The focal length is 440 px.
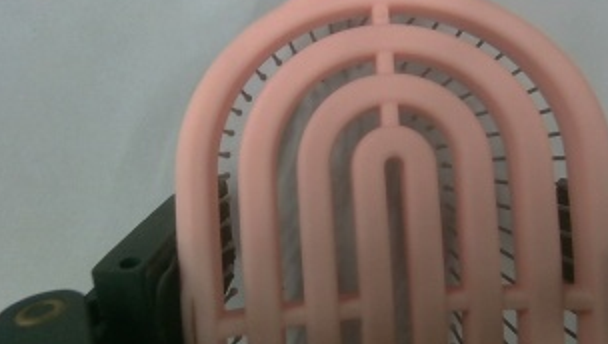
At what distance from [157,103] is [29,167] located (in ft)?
0.116

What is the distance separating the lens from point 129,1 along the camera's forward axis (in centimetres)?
11.1

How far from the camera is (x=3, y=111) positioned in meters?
0.114

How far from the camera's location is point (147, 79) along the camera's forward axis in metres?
0.112

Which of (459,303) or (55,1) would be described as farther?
(55,1)

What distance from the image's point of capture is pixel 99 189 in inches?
4.51

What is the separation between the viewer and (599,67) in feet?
0.351

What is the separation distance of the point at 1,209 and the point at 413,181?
10.4 centimetres

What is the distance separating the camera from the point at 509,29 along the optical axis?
6.8cm

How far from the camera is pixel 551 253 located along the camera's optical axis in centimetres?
6.4

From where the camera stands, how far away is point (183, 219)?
0.235 ft

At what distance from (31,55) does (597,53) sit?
0.143 m

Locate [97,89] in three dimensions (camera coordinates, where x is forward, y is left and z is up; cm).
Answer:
(11.3, 5.1, 2.0)

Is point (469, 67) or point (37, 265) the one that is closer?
point (469, 67)

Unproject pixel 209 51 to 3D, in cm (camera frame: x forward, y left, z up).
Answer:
(11.1, 2.3, 3.0)

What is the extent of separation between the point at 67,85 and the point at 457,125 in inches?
3.74

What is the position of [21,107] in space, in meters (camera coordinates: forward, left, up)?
(0.114, 0.069, 0.016)

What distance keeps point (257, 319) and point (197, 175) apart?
0.081ft

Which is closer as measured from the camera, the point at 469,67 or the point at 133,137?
the point at 469,67

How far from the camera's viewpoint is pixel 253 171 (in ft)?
0.230
